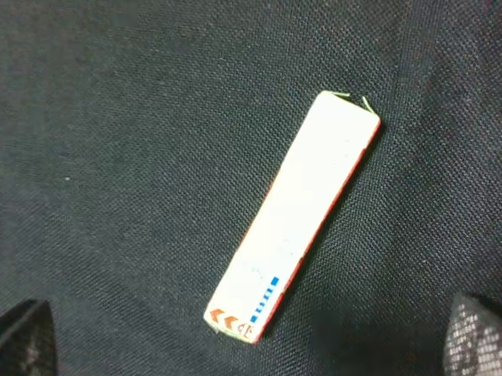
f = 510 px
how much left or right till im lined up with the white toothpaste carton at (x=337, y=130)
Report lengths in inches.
1.9 in to the right, roughly.
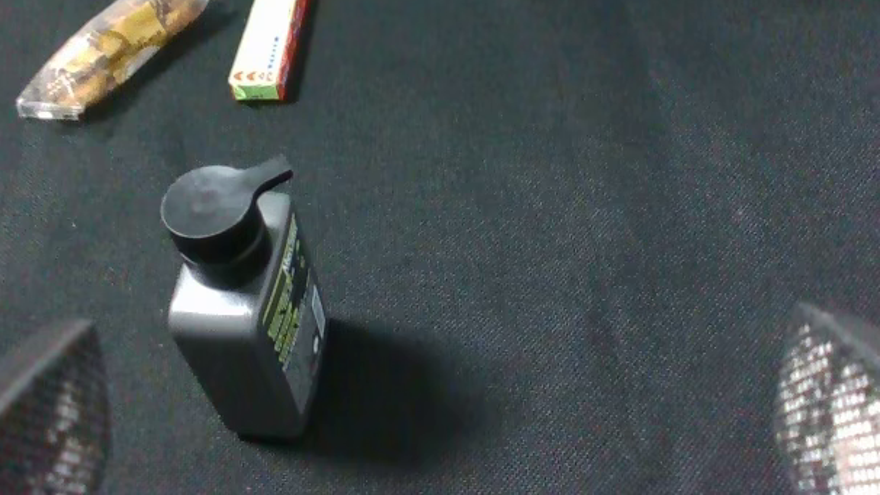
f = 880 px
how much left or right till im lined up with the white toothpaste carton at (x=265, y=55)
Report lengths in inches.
3.2 in to the left, roughly.
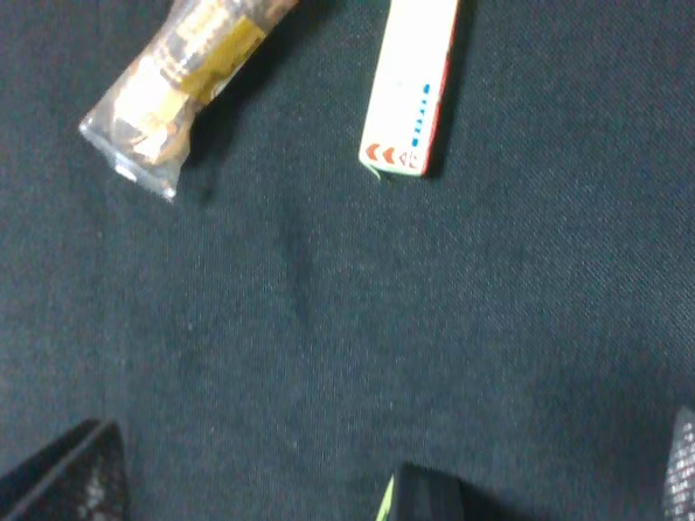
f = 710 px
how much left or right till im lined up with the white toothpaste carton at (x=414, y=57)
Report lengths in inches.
0.8 in to the right, roughly.
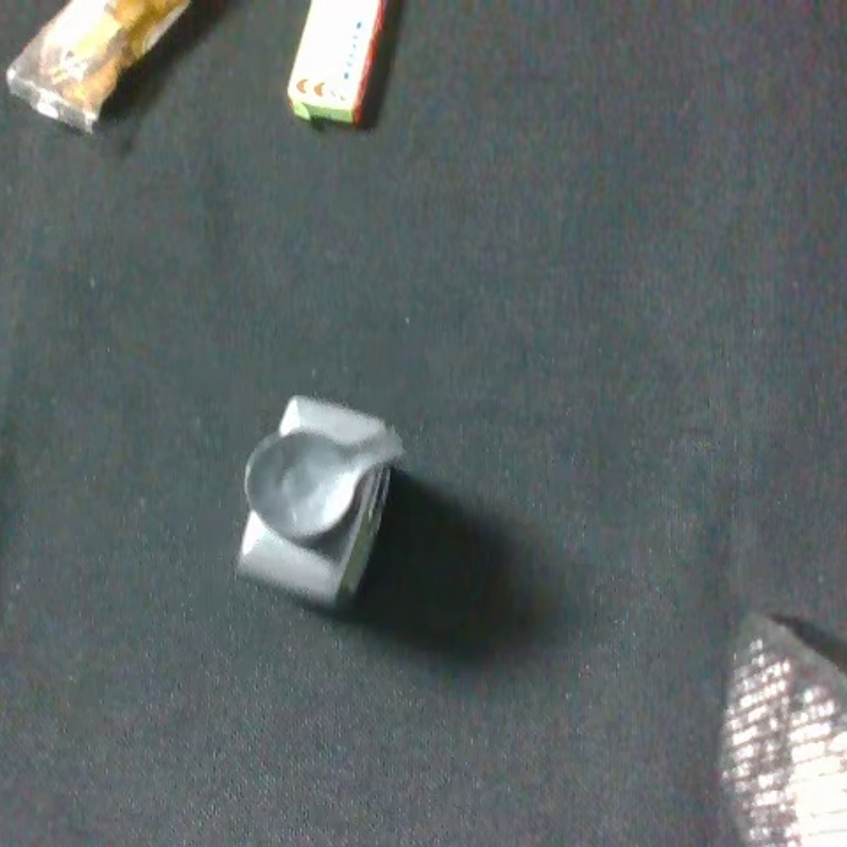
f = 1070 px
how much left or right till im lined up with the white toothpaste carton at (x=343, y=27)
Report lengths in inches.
1.3 in to the right, roughly.
